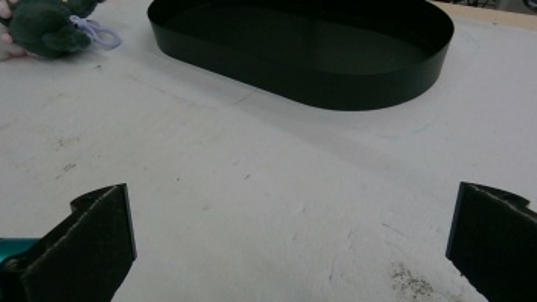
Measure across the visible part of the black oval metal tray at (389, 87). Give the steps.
True size: about 23.9 cm
Opposite edges: (168, 55), (444, 55)
Apparent size = 444 - 168 = 276 px
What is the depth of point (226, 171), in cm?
21.3
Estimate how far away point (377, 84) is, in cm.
22.5
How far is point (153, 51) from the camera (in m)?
0.341
